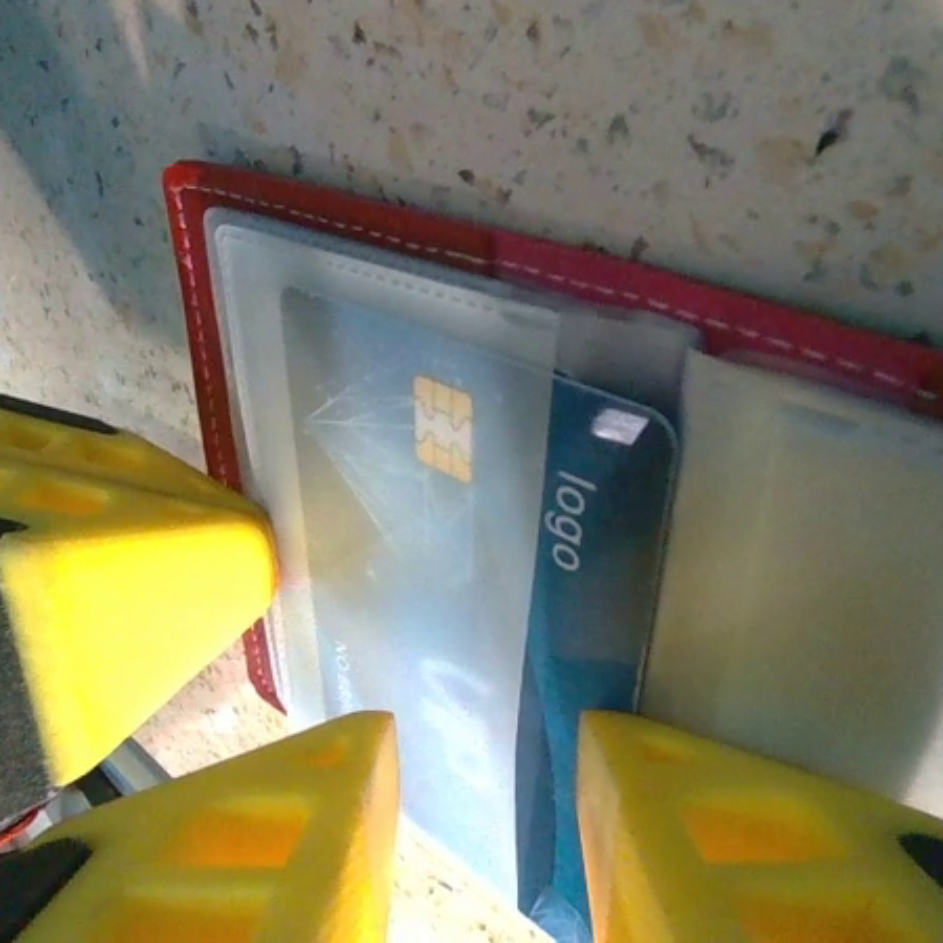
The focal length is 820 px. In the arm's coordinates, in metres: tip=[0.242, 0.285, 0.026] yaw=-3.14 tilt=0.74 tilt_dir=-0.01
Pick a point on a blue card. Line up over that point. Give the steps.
Blue card: pixel (596, 568)
Going straight down, the gripper lands at: (537, 709)
Gap right in the image ≈ 0.007 m
Gap up in the image ≈ 0.024 m
Image right, in the arm's axes = (cos(yaw), sin(yaw)) = (cos(-3.14), sin(-3.14)) = (-1.000, -0.002)
Image up, in the arm's axes = (-sin(yaw), cos(yaw)) = (0.002, -1.000)
Move = gap right · image right + gap up · image up = 0.007 · (-1.000, -0.002) + 0.024 · (0.002, -1.000) = (-0.007, -0.024) m
Target = tip + move = (0.242, 0.285) + (-0.007, -0.024) = (0.235, 0.261) m
Length of the move = √((-0.007)² + (-0.024)²) = 0.025 m
Already lined up (within 0.02 m)? 0.025 ≥ 0.02, so no
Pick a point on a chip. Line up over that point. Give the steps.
Chip: pixel (445, 428)
Going straight down, the gripper lands at: (537, 709)
Gap right in the image ≈ -0.013 m
Gap up in the image ≈ 0.034 m
Image right, in the arm's axes = (cos(yaw), sin(yaw)) = (cos(-3.14), sin(-3.14)) = (-1.000, -0.002)
Image up, in the arm's axes = (-sin(yaw), cos(yaw)) = (0.002, -1.000)
Move = gap right · image right + gap up · image up = -0.013 · (-1.000, -0.002) + 0.034 · (0.002, -1.000) = (0.013, -0.034) m
Target = tip + move = (0.242, 0.285) + (0.013, -0.034) = (0.255, 0.251) m
Length of the move = √(0.013² + (-0.034)²) = 0.036 m
Already lined up (within 0.02 m)? 0.036 ≥ 0.02, so no
